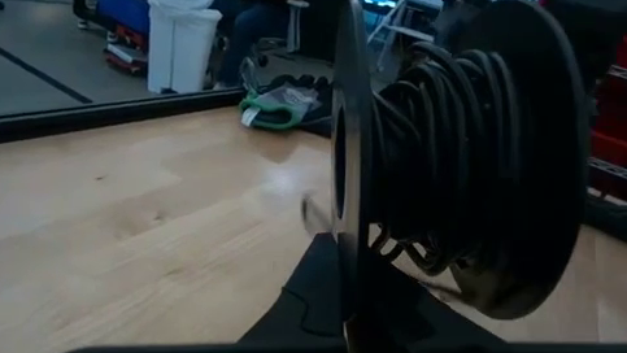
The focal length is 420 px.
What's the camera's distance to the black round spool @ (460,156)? The distance from the camera to the black round spool @ (460,156) is 10.4 centimetres.
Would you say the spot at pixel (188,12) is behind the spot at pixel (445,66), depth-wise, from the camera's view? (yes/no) Yes
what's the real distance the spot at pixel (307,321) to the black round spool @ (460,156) The distance of the spot at pixel (307,321) from the black round spool @ (460,156) is about 6.1 centimetres.
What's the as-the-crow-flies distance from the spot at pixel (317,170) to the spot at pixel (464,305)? Measured in 3D, the distance from the spot at pixel (317,170) to the spot at pixel (464,305) is 21.2 centimetres.
